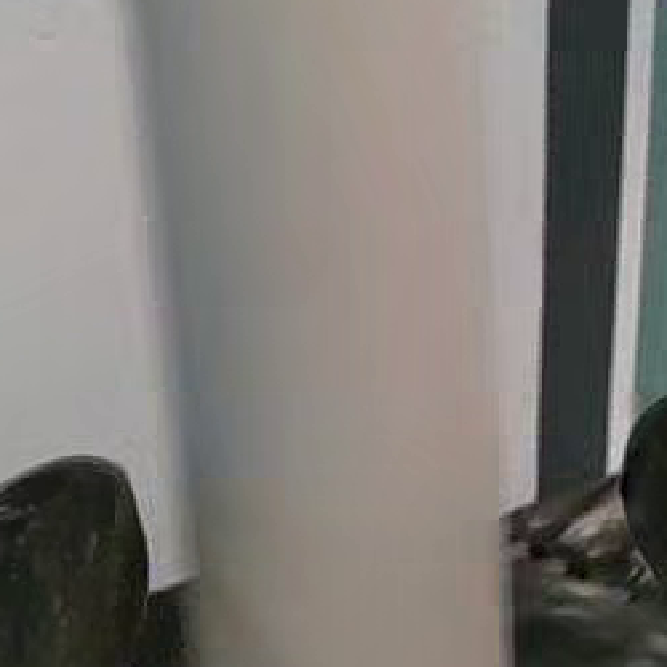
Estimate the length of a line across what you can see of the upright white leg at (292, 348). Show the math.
Physical size ~ 2.7 cm
Opposite edges: (178, 355), (490, 338)
Size in the image = sqrt((490 - 178)**2 + (355 - 338)**2) = 312 px
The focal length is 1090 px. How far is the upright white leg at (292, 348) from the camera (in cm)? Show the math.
Depth = focal length * physical size / size in the image = 1090 * 2.7 / 312 = 9.4 cm
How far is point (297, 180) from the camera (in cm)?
8.4
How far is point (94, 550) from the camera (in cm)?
8.5
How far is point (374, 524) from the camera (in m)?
0.09
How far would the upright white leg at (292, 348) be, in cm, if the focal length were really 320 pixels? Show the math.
Depth = focal length * physical size / size in the image = 320 * 2.7 / 312 = 2.8 cm
